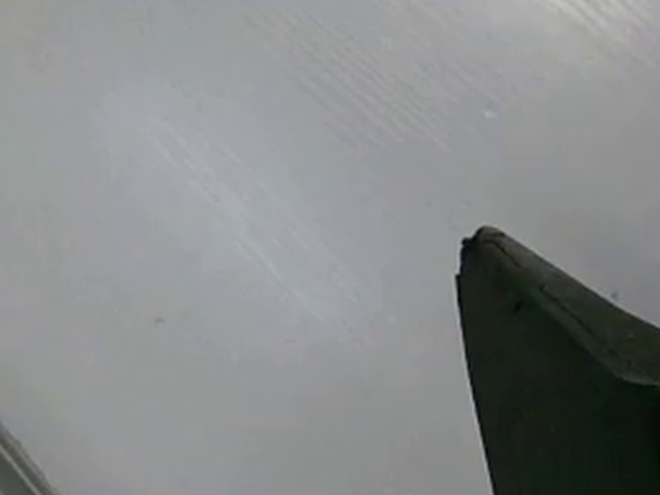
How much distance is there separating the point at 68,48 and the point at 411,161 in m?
0.169

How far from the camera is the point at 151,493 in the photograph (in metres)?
0.455

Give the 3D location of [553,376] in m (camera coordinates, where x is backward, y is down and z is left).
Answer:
(-0.107, 0.013, -0.023)

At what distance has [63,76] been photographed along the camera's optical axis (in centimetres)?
43.6

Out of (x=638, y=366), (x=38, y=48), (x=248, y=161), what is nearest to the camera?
(x=638, y=366)

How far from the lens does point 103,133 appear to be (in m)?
0.433

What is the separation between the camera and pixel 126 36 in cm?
41.9

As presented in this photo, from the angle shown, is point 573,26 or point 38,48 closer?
point 573,26

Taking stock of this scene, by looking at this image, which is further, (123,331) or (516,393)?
(123,331)

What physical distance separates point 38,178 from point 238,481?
164 mm

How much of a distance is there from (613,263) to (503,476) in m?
0.239

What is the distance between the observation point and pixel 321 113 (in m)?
0.389

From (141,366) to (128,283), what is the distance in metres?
0.037

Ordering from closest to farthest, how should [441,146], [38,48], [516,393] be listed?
[516,393] < [441,146] < [38,48]

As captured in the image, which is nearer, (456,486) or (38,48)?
(456,486)

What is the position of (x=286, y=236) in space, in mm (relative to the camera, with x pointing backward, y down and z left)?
(-404, -5, 18)

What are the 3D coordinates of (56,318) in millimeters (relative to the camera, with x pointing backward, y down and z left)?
(-461, 33, 129)

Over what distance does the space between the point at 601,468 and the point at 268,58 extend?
0.318 metres

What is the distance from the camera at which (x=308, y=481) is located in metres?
0.420

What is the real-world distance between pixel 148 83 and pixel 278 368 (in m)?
0.133

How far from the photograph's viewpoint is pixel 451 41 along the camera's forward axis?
36.4cm

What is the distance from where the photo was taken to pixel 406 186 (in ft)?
1.248

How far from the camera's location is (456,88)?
1.200ft
